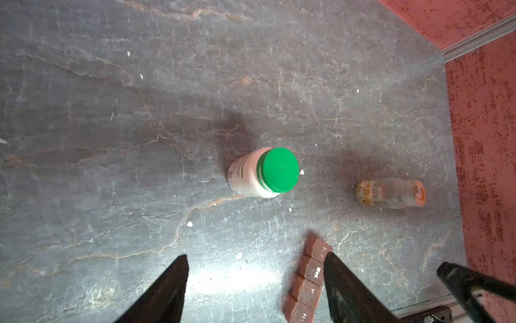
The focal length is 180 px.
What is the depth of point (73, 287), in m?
0.18
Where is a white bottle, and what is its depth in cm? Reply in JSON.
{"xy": [264, 173], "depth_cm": 16.2}
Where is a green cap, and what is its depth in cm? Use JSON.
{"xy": [278, 166], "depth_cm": 16.8}
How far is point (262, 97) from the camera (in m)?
0.30
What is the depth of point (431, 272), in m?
0.44
